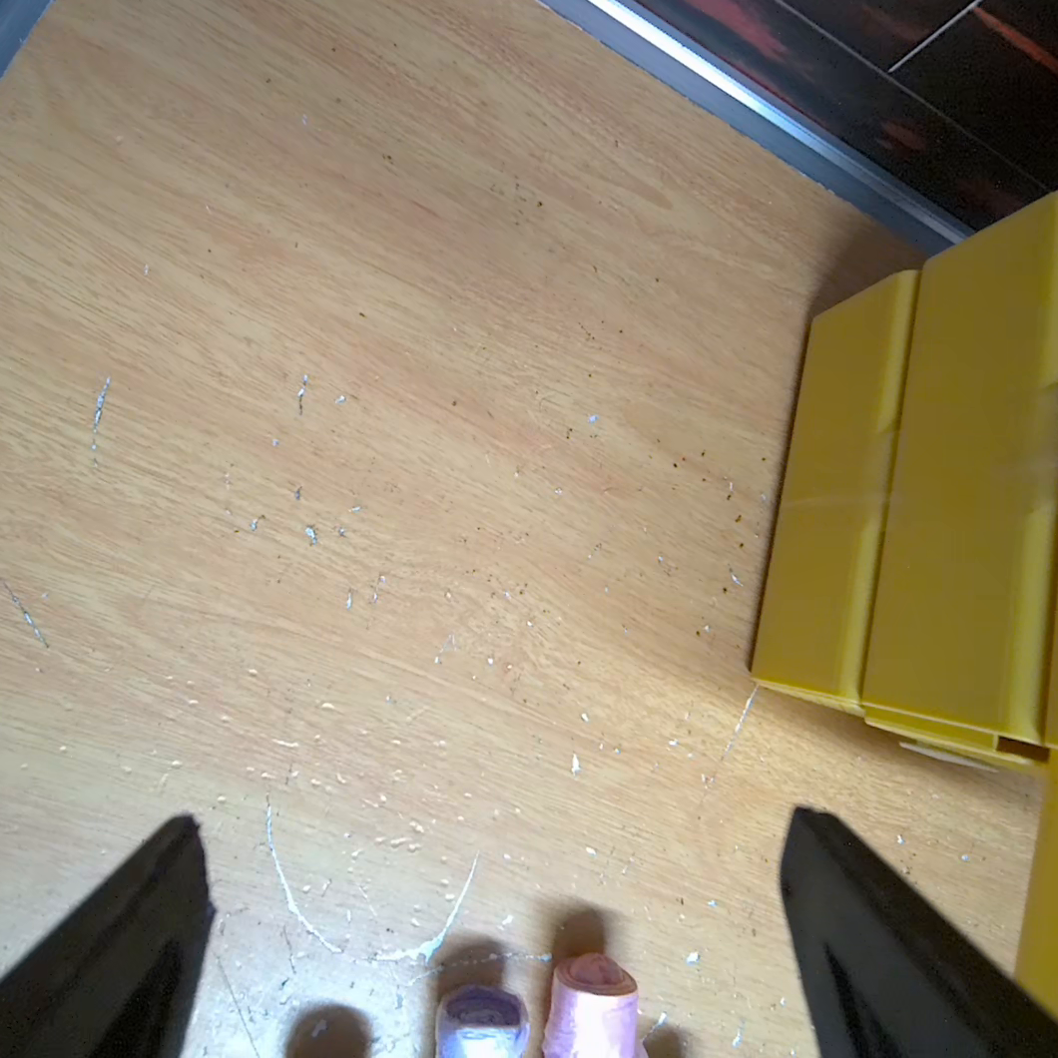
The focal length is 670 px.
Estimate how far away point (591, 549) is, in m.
0.348
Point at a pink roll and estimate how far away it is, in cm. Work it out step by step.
Pixel: (593, 989)
Edge pixels: (551, 1005), (637, 1005)
Apparent size = 637 - 551 = 86 px
Actual size: about 3.7 cm
Distance = focal length * actual size / apparent size = 670 * 3.7 / 86 = 28.8 cm
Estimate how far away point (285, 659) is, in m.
0.300
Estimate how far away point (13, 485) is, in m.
0.281
